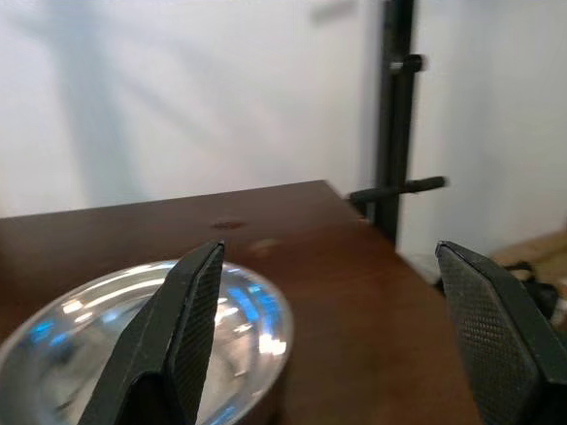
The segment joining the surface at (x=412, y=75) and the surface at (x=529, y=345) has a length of 70.7cm.
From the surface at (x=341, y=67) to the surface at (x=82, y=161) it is 60.3cm.
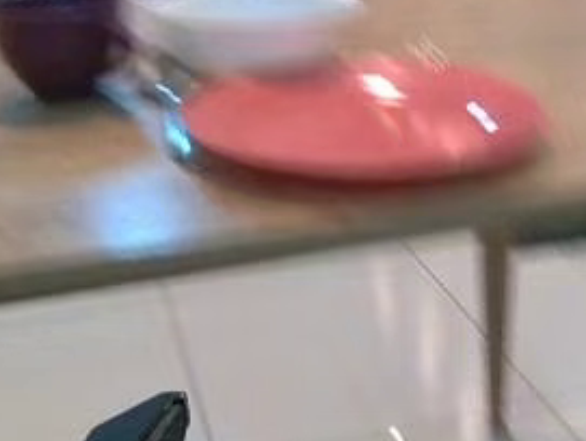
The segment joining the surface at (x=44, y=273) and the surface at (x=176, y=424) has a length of 32.2cm.
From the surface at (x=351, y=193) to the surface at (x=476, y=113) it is 10.8cm.
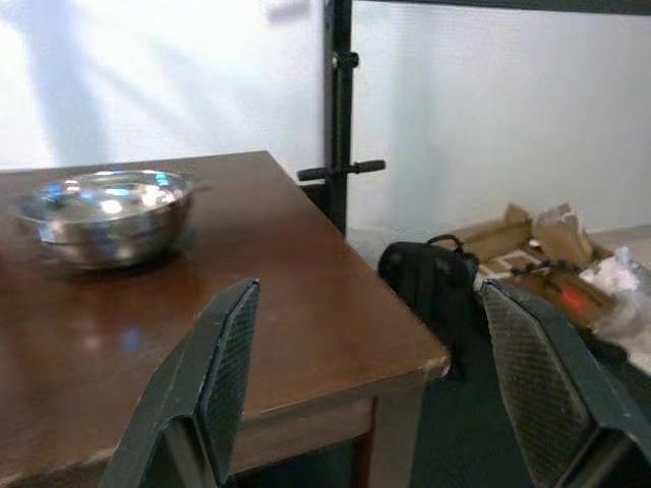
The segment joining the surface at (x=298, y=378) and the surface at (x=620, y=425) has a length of 22.6cm.
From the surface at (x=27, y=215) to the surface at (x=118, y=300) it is 11.6cm.
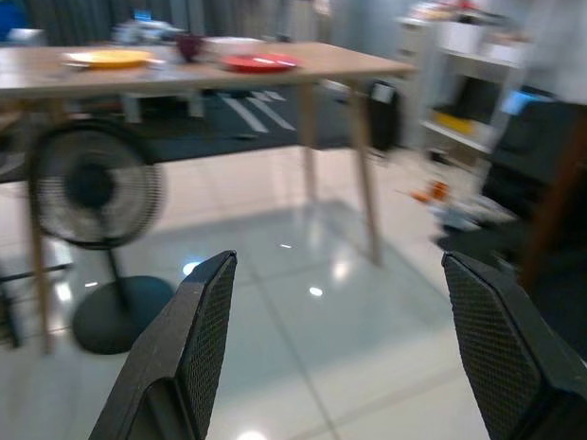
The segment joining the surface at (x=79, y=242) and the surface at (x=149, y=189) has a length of 20.7cm.
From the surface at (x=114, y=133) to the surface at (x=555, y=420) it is 102.6cm.
